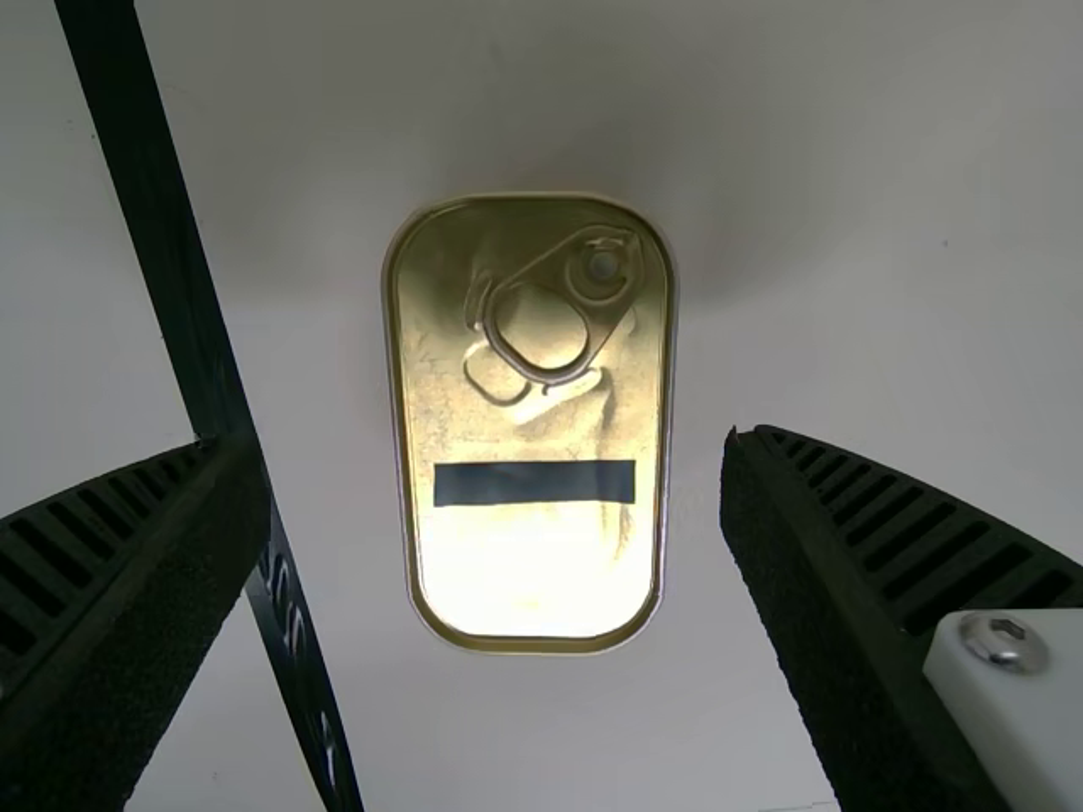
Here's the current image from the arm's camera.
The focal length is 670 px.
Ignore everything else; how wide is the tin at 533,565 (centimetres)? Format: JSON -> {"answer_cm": 5.8}
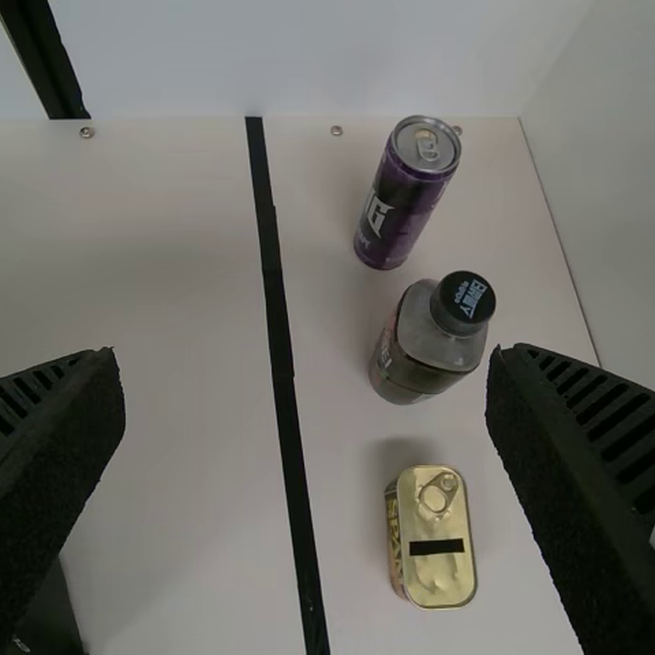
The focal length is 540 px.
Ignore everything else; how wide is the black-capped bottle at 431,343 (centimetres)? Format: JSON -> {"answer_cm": 6.8}
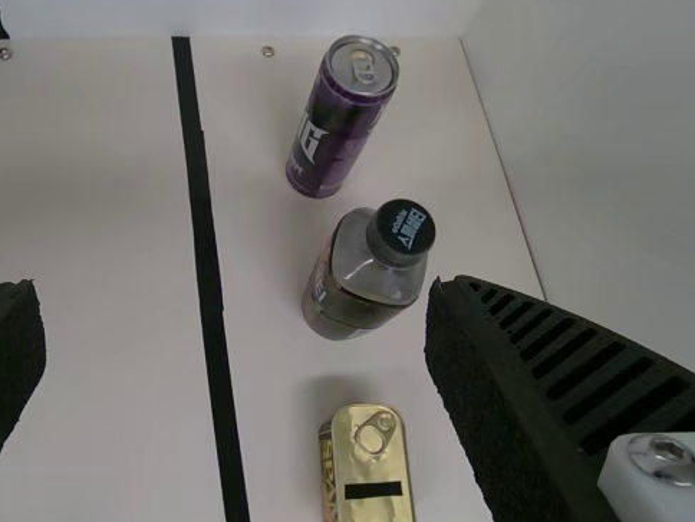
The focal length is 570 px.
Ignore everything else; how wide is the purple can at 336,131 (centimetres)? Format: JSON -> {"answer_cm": 5.2}
